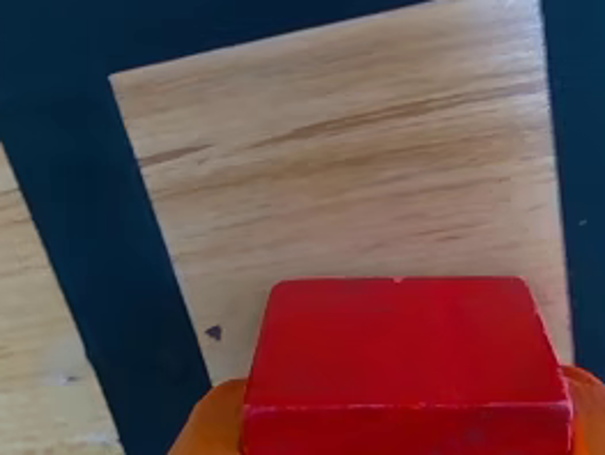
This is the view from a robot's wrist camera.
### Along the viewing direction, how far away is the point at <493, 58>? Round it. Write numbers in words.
thirteen centimetres

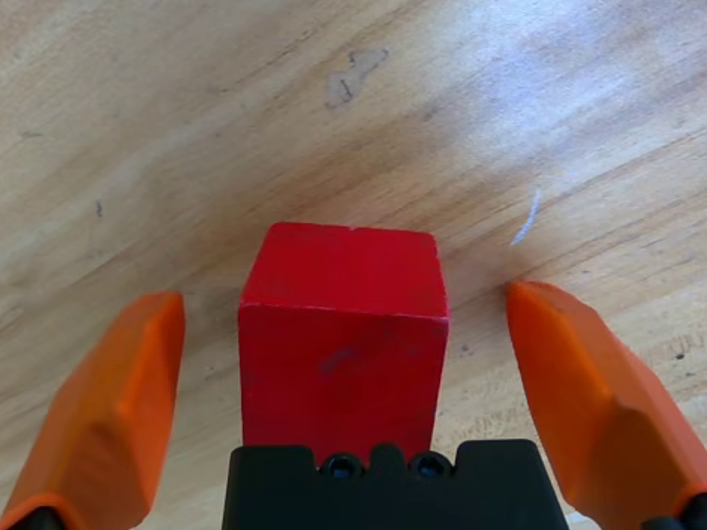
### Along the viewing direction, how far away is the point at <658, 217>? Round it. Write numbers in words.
fourteen centimetres

